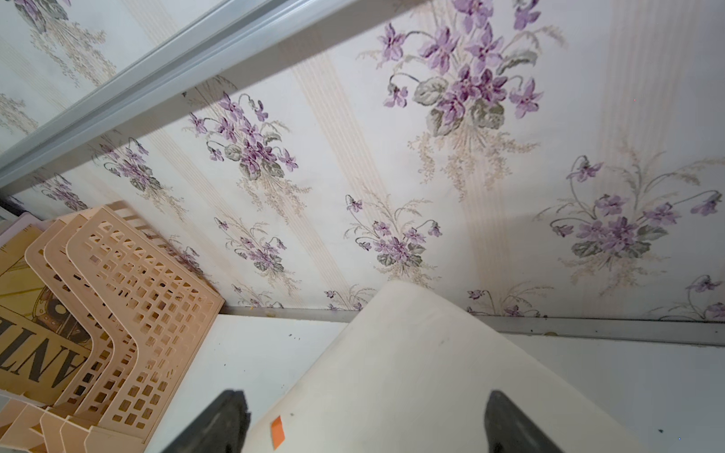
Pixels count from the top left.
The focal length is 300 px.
So how far away from us is point (50, 370) in this picture in meters? A rough figure will do.
=> It's about 0.51 metres away.
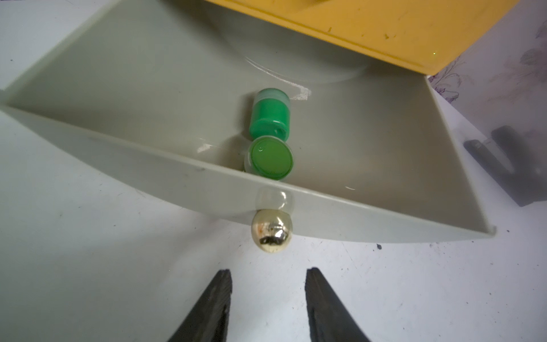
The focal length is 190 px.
So how far away from us is point (56, 56) in this picture in meters? A rough figure will do.
=> It's about 0.07 metres away.
